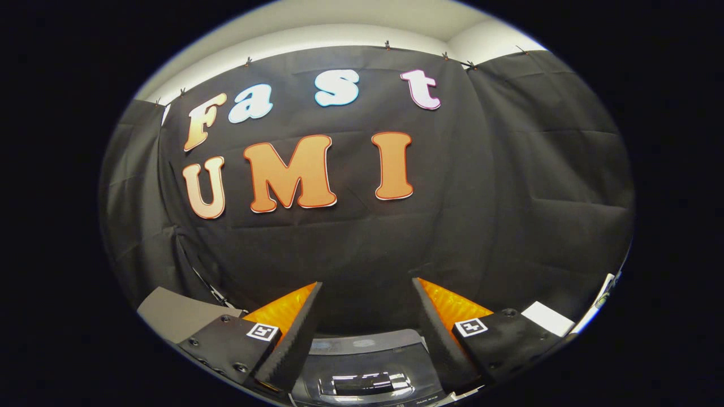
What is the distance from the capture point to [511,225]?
717 mm

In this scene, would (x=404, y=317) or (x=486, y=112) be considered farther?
(x=404, y=317)

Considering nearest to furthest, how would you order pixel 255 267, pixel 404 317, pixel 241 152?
pixel 241 152 → pixel 255 267 → pixel 404 317

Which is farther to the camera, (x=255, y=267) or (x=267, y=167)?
(x=255, y=267)

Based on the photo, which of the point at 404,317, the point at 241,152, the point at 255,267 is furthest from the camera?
the point at 404,317

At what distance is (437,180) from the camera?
0.760m

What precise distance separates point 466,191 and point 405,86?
64.9 centimetres

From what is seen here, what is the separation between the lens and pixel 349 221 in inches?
29.70

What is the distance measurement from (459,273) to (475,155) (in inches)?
26.93

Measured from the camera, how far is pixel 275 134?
661 mm

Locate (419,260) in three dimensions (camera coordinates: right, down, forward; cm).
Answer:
(25.3, 27.0, 82.0)

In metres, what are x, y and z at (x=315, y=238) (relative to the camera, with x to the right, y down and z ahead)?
(-0.216, 0.135, 0.757)

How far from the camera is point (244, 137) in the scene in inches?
25.15

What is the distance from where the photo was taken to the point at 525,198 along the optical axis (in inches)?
25.94

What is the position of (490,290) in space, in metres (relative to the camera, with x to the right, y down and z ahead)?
(0.709, 0.522, 0.783)

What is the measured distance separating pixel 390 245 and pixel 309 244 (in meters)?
0.353

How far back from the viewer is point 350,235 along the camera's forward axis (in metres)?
0.767

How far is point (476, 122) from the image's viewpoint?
72.4 centimetres

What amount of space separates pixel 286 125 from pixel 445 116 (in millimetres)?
737

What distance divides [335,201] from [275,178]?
28.0cm

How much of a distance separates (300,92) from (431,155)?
0.691 m

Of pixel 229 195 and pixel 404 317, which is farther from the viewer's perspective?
pixel 404 317

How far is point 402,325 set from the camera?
91.1cm
